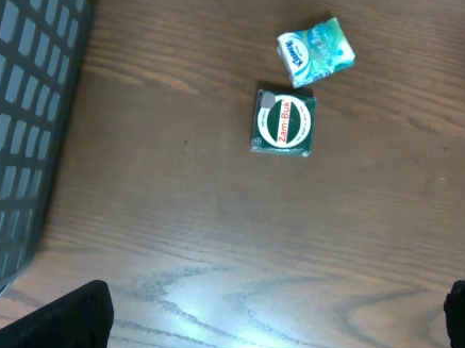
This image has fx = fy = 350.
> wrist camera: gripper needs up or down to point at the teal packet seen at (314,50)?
up
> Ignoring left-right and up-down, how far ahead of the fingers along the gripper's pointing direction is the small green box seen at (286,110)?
around 28.7 cm
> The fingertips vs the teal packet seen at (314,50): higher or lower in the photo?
lower
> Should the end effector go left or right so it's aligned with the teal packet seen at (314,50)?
right
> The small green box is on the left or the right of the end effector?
right
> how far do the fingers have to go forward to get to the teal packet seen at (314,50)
around 31.0 cm
